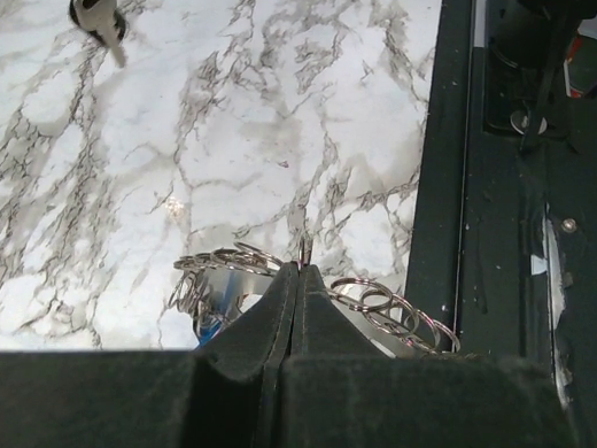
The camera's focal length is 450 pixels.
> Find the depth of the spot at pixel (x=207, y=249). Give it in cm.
33 centimeters
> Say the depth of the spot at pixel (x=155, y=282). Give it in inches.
13 inches
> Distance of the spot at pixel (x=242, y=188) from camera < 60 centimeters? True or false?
true
